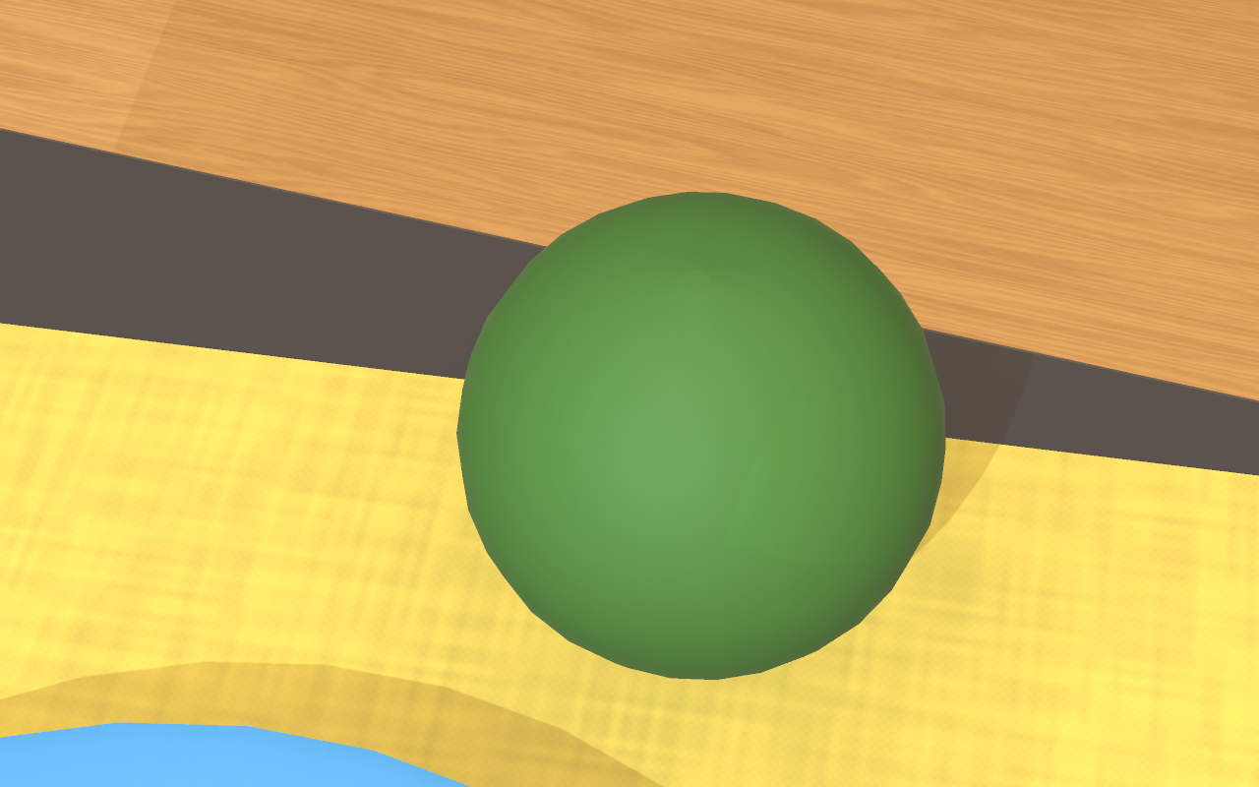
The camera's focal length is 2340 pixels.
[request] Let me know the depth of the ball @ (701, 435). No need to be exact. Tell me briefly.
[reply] Estimated at 11 inches.
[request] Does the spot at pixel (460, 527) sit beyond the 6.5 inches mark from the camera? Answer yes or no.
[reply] yes
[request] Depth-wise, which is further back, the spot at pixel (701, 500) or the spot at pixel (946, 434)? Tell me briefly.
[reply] It's the spot at pixel (946, 434).
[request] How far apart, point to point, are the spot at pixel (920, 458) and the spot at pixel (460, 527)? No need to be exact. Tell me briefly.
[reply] That's roughly 3 inches.
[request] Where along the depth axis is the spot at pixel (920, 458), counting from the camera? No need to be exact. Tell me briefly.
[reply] That's 12 inches.
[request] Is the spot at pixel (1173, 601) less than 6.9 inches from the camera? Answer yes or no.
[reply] no
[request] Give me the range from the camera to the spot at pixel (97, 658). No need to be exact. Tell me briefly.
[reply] 13 inches, roughly.
